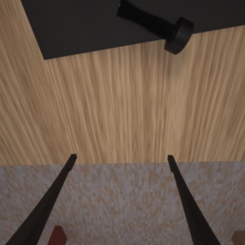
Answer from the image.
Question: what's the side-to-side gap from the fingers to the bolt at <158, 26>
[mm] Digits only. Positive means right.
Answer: +33

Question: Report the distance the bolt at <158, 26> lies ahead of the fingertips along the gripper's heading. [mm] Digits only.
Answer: 43

